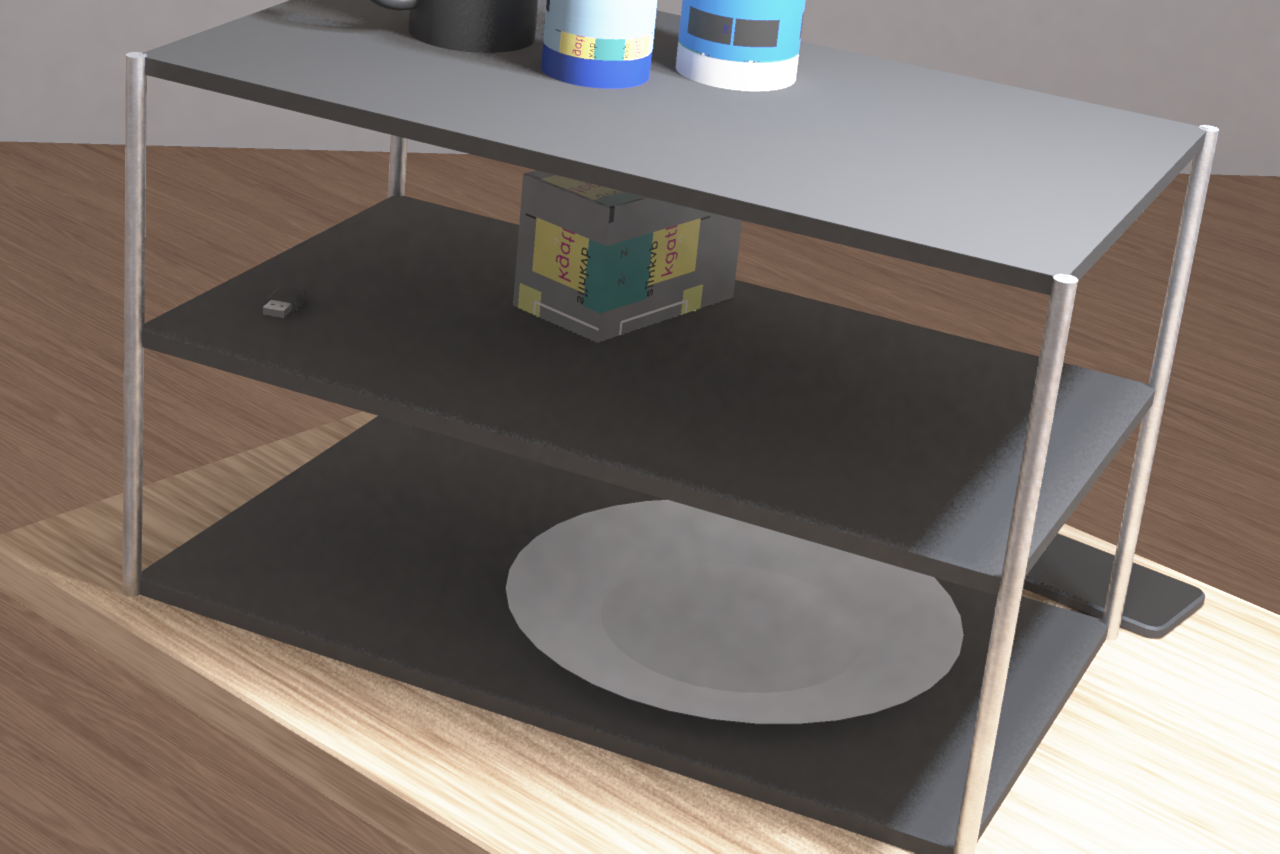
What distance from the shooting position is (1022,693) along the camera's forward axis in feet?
4.412

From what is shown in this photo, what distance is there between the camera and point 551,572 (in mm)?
1392

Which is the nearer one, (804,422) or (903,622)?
(804,422)

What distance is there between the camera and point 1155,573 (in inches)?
58.87

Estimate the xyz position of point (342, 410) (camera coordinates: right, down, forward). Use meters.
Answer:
(-0.466, -0.026, 3.839)

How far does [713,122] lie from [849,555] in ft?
1.067

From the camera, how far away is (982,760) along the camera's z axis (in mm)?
1170

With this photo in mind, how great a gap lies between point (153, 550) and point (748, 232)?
3.408 meters

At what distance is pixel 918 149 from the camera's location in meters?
1.224

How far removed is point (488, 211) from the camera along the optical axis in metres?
4.732

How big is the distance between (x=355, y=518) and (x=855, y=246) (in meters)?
0.460

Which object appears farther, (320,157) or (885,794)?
(320,157)

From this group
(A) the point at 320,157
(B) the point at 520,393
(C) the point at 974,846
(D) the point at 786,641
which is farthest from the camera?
(A) the point at 320,157

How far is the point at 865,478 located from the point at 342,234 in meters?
0.403

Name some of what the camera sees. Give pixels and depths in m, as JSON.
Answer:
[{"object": "plate", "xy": [729, 616], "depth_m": 1.385}]

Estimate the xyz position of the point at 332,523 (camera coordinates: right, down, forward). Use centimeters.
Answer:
(-18.2, 5.7, 145.1)

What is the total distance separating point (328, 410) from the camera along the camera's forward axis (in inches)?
150.96

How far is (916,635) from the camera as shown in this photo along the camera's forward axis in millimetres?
1367
